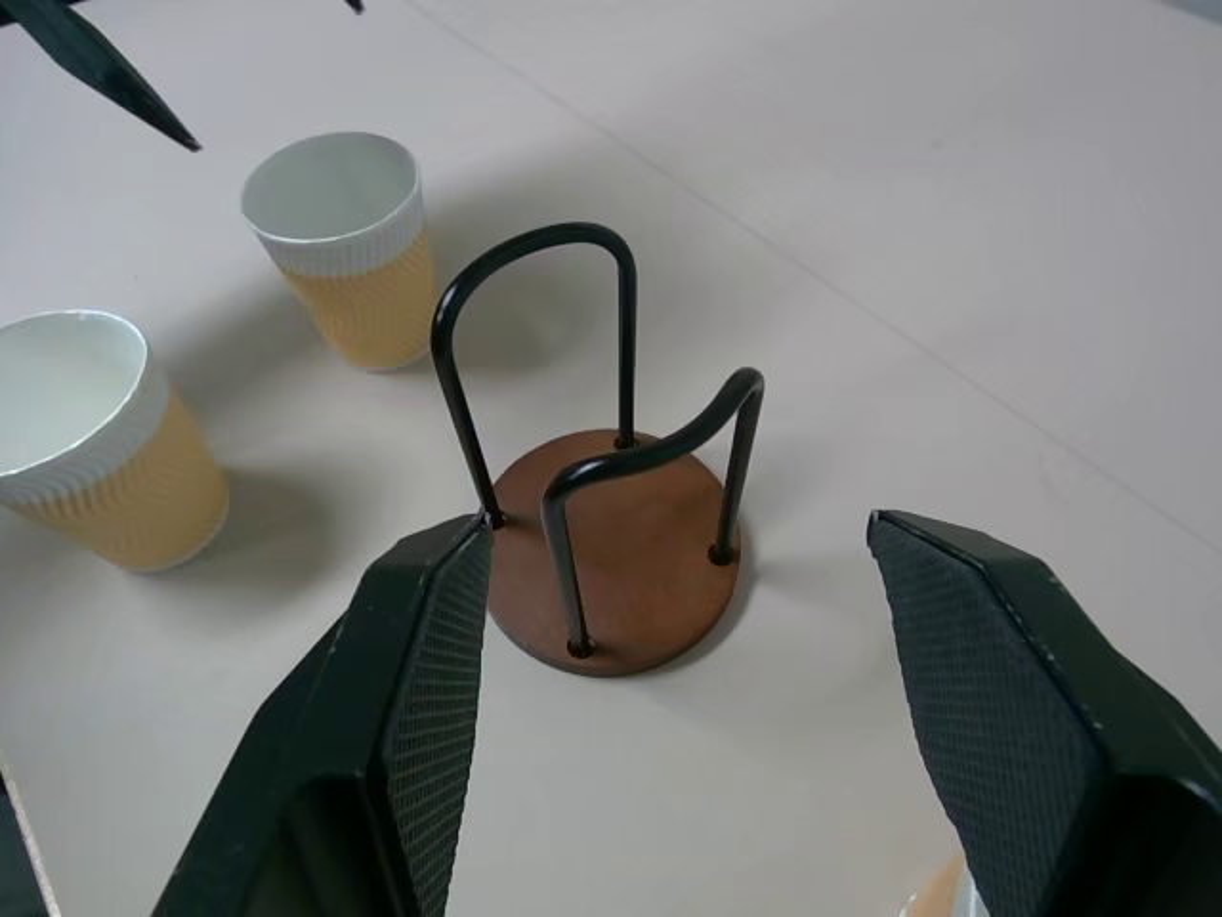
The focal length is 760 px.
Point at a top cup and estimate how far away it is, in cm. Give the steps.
Location: (333, 205)
Edges: (294, 289), (423, 204)
Span in the image = √((423 − 294)² + (289 − 204)²) = 154 px
True span ≈ 6.4 cm
Distance = focal length × true span / span in the image = 760 × 6.4 / 154 = 31.6 cm
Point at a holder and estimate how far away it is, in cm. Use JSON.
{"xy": [613, 581], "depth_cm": 28.9}
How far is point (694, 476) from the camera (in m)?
0.31
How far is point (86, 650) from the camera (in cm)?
28.9
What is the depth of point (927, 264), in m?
0.39
